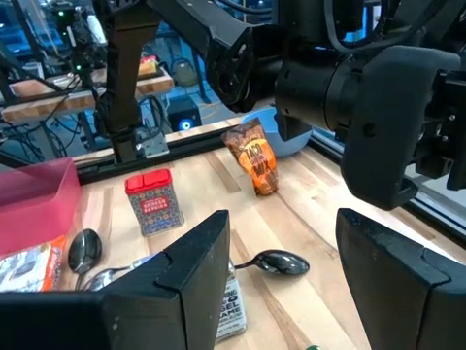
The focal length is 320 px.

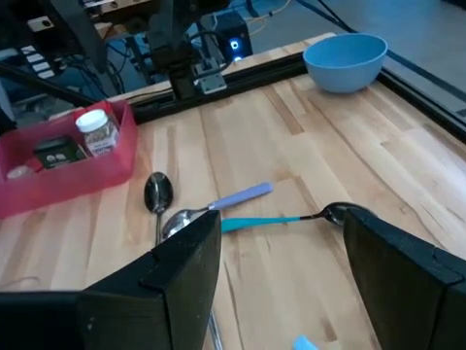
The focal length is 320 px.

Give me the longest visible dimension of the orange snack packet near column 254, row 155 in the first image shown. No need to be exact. about 5 in
